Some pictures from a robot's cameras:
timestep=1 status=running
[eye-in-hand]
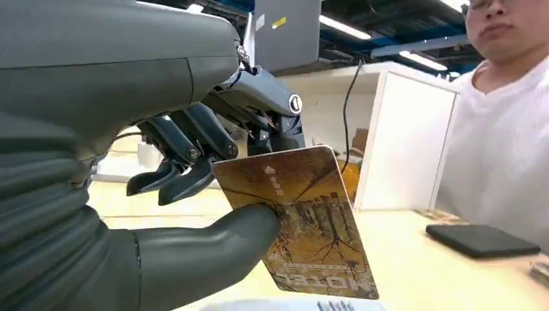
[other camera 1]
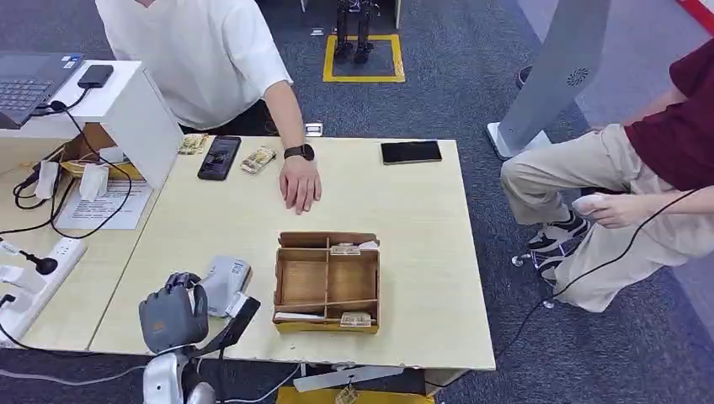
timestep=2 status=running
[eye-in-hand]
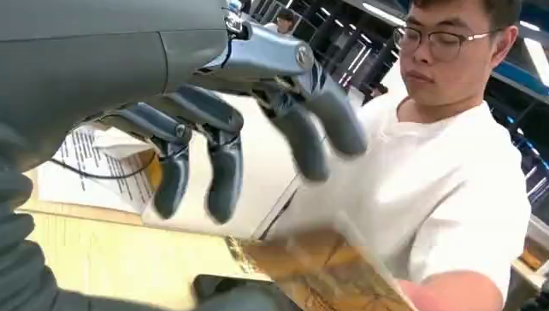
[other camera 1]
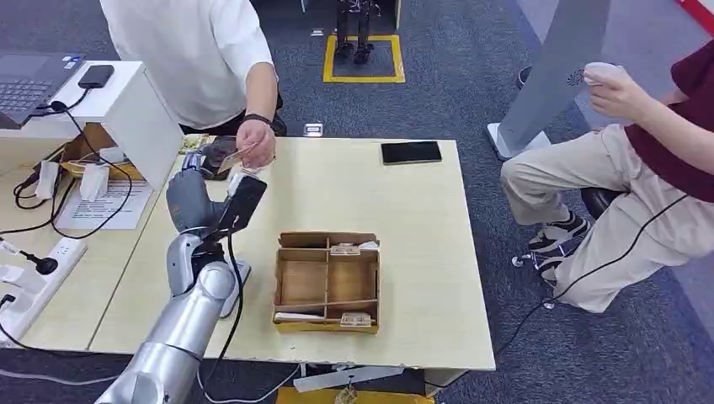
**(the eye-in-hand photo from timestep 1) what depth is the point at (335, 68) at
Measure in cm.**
55.9 centimetres

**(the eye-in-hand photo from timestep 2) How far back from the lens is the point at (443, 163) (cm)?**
55.4 centimetres

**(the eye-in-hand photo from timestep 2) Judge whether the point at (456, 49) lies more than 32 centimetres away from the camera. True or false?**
true

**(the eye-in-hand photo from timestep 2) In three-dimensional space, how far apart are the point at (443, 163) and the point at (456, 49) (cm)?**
16.3 centimetres

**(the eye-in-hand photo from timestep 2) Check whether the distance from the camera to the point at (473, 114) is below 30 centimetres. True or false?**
false

